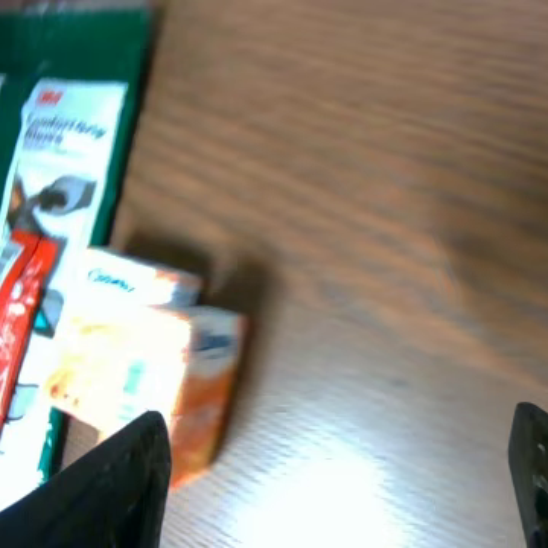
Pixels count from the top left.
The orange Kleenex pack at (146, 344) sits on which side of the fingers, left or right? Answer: left
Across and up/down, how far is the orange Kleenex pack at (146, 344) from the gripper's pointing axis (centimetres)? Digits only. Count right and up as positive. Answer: -6.8, -2.8
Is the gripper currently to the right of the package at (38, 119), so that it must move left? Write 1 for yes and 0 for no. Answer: 1
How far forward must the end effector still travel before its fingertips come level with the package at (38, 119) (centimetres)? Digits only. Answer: 20.3
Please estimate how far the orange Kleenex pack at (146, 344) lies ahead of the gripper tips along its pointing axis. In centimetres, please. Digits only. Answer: 8.1
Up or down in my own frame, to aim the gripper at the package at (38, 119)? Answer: up
